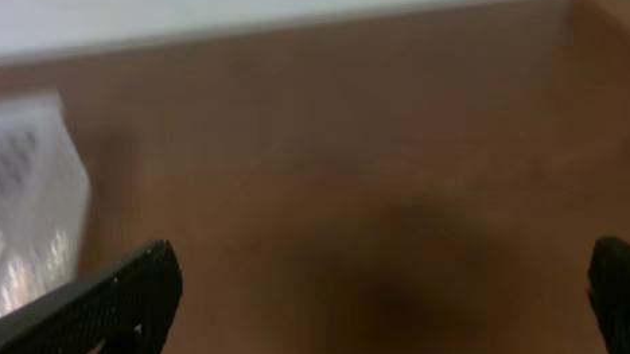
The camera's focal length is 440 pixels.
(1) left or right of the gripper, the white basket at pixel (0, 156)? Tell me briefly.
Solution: left
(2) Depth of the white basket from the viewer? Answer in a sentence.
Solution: I'd say 36.1 centimeters.
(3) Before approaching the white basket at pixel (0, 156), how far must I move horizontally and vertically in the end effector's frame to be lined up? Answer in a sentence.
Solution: It's 31.4 centimeters left and 11.1 centimeters down in the gripper's frame.
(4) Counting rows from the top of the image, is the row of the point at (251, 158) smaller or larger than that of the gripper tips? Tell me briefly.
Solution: The row number is smaller for the point at (251, 158).
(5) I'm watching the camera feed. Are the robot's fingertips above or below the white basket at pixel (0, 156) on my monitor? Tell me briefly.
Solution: In the picture, the robot's fingertips are below the white basket at pixel (0, 156).
